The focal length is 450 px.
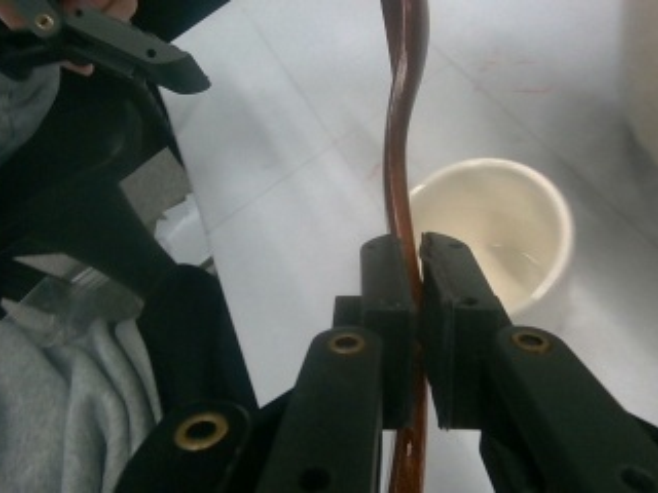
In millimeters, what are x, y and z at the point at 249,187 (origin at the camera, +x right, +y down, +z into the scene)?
(-53, -40, 312)

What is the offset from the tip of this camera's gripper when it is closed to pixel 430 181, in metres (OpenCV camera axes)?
(0.019, -0.031, 0.054)

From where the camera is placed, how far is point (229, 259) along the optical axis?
291 millimetres

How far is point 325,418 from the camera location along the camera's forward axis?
5.6cm

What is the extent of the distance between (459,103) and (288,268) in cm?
14.3

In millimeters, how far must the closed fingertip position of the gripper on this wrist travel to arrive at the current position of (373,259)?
17

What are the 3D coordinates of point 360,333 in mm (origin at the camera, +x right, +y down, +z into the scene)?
(5, 15, 74)

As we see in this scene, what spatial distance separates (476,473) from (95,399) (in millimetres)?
264

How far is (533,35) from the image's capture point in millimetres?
263

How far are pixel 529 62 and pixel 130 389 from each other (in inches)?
13.71

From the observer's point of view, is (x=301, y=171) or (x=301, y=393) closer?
(x=301, y=393)

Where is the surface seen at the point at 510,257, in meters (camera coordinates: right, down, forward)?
(0.084, 0.005, 0.200)

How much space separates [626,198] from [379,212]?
0.125m

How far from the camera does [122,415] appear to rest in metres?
0.317

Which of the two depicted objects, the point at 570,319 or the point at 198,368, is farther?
the point at 198,368

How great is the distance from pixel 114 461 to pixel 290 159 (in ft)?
0.744

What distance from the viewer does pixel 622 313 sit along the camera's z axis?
176 mm

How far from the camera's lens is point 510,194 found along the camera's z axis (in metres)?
0.162

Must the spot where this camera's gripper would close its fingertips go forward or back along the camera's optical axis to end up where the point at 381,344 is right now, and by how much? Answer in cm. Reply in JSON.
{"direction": "back", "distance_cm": 4.0}

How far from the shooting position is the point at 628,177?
19.9 cm

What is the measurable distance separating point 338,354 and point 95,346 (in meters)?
0.369

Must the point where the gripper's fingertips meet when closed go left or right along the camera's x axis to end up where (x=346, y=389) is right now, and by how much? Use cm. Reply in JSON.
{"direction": "left", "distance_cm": 1.7}

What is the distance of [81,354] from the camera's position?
14.40 inches

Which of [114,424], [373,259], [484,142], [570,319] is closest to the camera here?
[373,259]

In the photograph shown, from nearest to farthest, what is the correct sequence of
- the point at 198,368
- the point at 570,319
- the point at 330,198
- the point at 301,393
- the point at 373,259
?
the point at 301,393, the point at 373,259, the point at 570,319, the point at 330,198, the point at 198,368

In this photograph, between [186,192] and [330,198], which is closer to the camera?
[330,198]

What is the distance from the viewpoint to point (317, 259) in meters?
0.261
